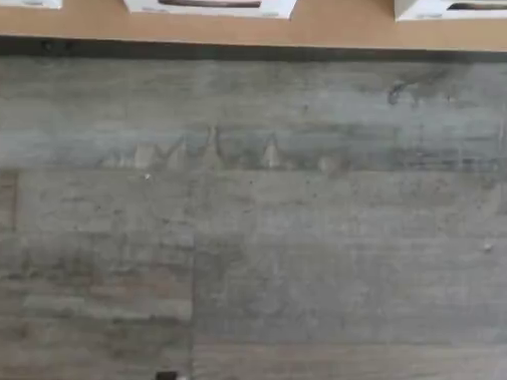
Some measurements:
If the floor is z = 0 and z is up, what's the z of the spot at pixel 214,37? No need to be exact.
7 cm.
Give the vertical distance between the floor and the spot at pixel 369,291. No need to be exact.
0 cm.
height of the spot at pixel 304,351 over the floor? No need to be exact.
0 cm.
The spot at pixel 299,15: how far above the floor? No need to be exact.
7 cm.
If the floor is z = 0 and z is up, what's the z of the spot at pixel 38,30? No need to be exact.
7 cm.
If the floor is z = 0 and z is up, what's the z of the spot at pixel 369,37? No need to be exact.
7 cm.
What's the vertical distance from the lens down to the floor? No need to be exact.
52 cm.
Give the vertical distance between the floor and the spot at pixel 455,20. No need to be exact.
7 cm.
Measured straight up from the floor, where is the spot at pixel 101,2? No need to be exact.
7 cm.
